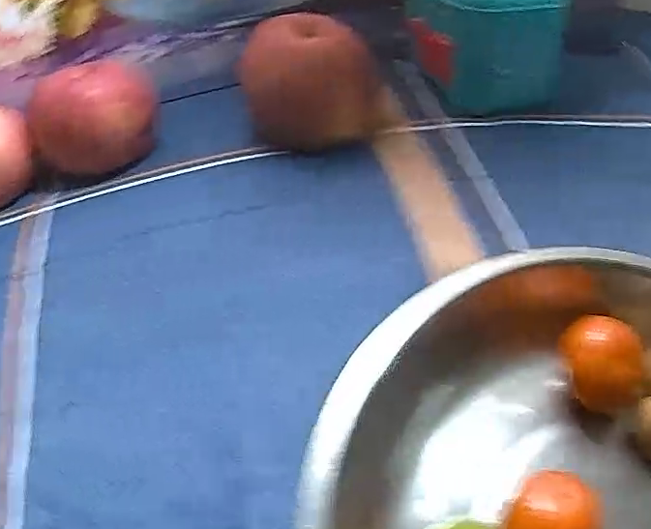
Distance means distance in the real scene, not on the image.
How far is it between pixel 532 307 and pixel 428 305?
4.9 centimetres

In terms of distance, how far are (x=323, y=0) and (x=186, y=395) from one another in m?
0.27

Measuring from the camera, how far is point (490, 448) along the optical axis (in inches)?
8.50

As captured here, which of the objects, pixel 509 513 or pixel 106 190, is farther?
pixel 106 190

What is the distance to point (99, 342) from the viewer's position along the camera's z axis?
0.844ft

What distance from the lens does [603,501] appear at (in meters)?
0.20

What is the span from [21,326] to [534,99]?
0.33 metres

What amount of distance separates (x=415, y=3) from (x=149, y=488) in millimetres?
309

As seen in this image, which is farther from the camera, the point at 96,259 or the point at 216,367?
the point at 96,259

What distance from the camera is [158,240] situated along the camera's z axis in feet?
0.97

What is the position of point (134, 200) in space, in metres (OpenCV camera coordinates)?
(-0.103, -0.038, 0.320)

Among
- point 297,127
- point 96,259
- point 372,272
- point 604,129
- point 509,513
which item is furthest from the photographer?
point 604,129

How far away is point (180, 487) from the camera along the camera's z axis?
0.686 ft

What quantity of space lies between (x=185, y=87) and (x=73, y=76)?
0.09 metres

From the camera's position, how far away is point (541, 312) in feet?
0.77

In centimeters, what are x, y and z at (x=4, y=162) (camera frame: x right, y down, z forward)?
(-18.5, -7.1, 31.9)

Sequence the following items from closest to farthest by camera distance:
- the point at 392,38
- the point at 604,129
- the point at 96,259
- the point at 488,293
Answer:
the point at 488,293 → the point at 96,259 → the point at 604,129 → the point at 392,38

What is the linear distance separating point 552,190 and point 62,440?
0.893 feet

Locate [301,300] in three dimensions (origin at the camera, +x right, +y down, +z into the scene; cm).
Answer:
(-1.1, 1.6, 26.2)

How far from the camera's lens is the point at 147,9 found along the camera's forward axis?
1.150ft

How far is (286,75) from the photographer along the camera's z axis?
0.986 feet

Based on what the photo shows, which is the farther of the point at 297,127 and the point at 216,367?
the point at 297,127

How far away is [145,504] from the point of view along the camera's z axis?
205mm
